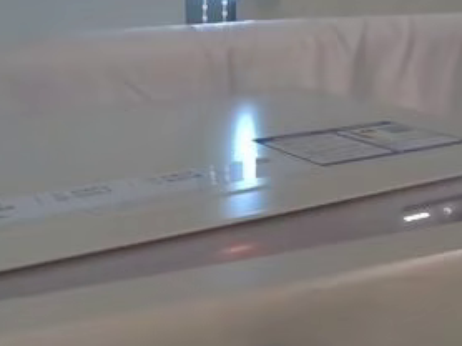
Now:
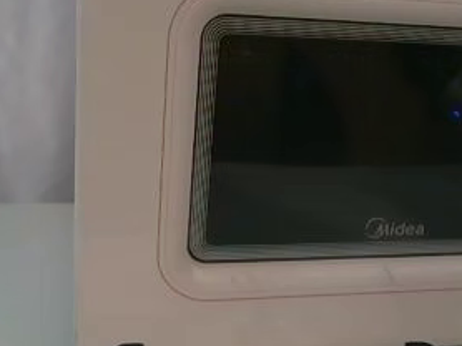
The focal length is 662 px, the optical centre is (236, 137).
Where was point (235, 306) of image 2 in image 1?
out of view
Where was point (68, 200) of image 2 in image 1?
out of view
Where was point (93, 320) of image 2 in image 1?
out of view
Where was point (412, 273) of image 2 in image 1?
out of view
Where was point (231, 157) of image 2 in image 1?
out of view
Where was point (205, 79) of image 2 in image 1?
out of view
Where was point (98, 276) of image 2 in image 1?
out of view
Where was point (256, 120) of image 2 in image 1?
out of view
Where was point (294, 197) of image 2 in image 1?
out of view
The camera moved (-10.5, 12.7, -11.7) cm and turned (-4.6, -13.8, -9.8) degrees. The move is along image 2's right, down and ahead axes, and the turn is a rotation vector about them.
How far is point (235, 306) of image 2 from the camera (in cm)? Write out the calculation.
Match in image 1: out of view, so can't triangulate
Estimated depth: about 35.1 cm
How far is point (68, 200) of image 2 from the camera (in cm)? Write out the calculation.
Match in image 1: out of view, so can't triangulate
Estimated depth: about 65.6 cm
